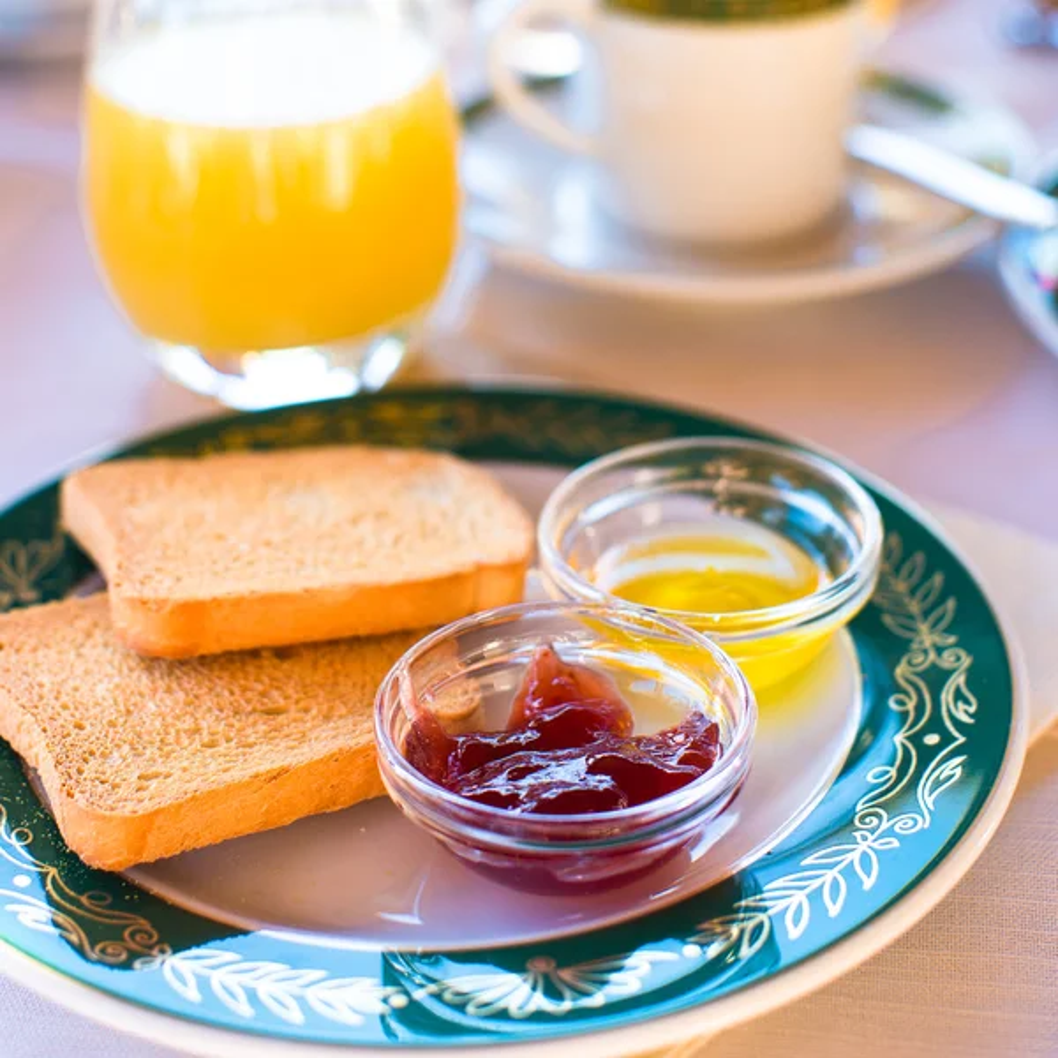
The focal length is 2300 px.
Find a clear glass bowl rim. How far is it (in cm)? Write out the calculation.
Position in the image: (579, 820)
Opposite edges: (378, 725), (748, 746)
Size in the image = √((748 − 378)² + (746 − 725)²) = 371 px
Real size ≈ 5.9 cm
Distance from the camera = focal length × real size / size in the image = 2300 × 5.9 / 371 = 36.6 cm
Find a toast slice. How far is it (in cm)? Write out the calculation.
Position in the image: (295, 545)
Opposite edges: (87, 549), (531, 542)
Size in the image = √((531 − 87)² + (549 − 542)²) = 444 px
Real size ≈ 8.7 cm
Distance from the camera = focal length × real size / size in the image = 2300 × 8.7 / 444 = 45.1 cm
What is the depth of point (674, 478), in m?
0.468
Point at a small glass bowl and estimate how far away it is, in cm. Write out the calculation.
Position in the image: (485, 699)
Opposite edges: (376, 734), (750, 741)
Size in the image = √((750 − 376)² + (741 − 734)²) = 374 px
Real size ≈ 6.4 cm
Distance from the camera = focal length × real size / size in the image = 2300 × 6.4 / 374 = 39.4 cm
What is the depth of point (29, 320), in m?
0.577
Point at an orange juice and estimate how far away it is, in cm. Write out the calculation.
Position in the image: (272, 178)
Opposite edges: (85, 178), (455, 178)
Size in the image = 455 − 85 = 370 px
Real size ≈ 8.0 cm
Distance from the camera = focal length × real size / size in the image = 2300 × 8.0 / 370 = 49.7 cm
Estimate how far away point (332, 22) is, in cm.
50.9
